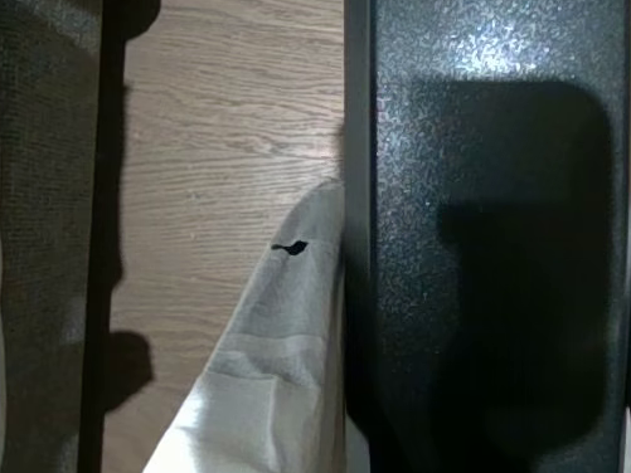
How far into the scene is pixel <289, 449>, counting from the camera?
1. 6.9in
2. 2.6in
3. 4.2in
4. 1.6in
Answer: 2.
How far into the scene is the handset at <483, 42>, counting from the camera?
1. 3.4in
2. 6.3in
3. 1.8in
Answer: 1.
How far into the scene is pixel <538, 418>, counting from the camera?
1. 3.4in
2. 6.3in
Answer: 1.
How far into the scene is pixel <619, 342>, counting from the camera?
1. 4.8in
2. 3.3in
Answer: 2.
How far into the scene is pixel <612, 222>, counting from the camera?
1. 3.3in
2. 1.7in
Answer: 1.
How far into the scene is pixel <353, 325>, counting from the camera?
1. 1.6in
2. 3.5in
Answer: 2.
